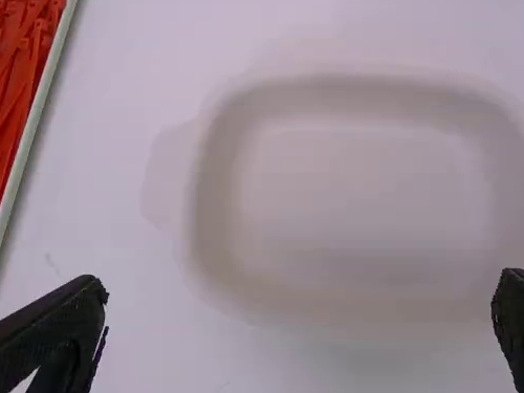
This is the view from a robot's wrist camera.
So if I just push forward from here, do I pass within 4.9 centimeters of the white dish at x=359, y=90? (yes/no)
yes

